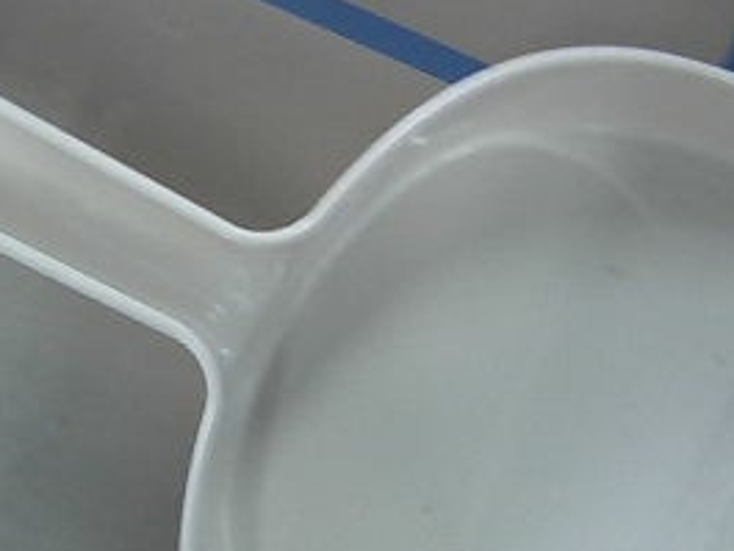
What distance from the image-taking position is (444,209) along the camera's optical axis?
0.365 meters

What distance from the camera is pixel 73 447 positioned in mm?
353

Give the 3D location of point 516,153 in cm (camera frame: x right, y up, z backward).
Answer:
(4.1, 3.4, -36.6)

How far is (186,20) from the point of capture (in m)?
0.359

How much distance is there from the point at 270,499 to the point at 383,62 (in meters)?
0.126

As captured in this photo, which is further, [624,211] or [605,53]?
[624,211]

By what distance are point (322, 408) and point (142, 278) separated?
62mm

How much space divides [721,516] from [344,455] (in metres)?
0.107

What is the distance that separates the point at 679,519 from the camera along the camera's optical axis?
1.213 ft

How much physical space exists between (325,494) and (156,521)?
0.048 meters

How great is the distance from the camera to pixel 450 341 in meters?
0.363

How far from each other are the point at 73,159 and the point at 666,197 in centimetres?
16.3

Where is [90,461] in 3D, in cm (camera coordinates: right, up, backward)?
(-7.7, -5.2, -35.4)

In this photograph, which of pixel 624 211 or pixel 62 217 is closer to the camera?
pixel 62 217

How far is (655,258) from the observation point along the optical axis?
37.0cm

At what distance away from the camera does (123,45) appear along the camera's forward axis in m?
0.357

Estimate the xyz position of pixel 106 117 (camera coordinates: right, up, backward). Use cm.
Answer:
(-7.2, 4.4, -35.6)

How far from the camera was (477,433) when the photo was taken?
0.364 m

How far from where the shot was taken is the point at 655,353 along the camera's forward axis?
0.370 m

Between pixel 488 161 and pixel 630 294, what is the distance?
54mm
